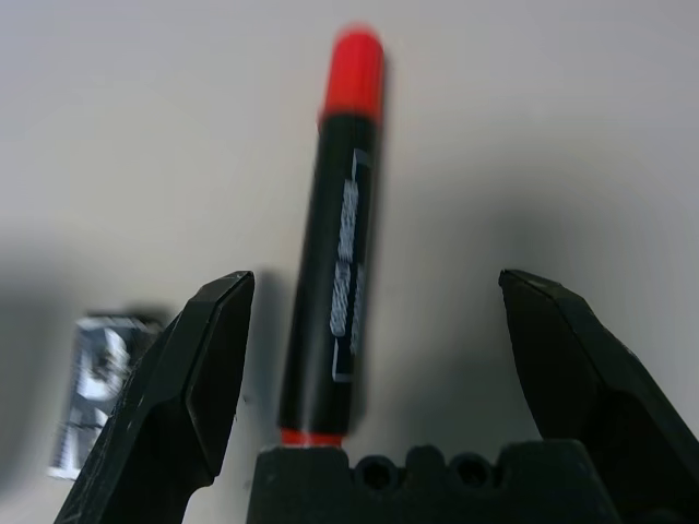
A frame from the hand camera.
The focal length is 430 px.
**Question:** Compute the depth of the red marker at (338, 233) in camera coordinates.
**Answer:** 11.3 cm

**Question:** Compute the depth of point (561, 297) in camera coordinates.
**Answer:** 9.6 cm

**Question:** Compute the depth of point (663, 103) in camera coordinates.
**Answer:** 13.4 cm

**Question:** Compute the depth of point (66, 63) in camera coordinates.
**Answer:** 15.4 cm

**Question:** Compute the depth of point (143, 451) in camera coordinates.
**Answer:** 6.6 cm

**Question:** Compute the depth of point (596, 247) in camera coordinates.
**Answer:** 12.5 cm

